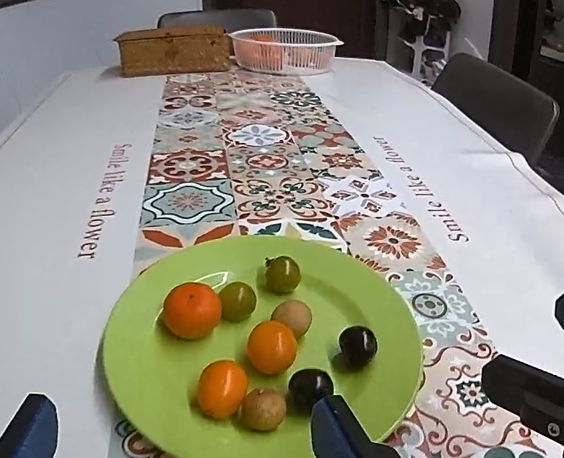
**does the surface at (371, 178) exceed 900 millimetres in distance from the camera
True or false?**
false

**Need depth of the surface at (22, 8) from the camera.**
153.6 centimetres or so.

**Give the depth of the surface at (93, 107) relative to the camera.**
That's 76.5 centimetres.

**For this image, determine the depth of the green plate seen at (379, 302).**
Around 33.2 centimetres.

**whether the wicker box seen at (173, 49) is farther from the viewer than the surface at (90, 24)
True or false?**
false

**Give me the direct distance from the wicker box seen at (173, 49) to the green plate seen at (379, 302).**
Somewhere around 82.5 centimetres.

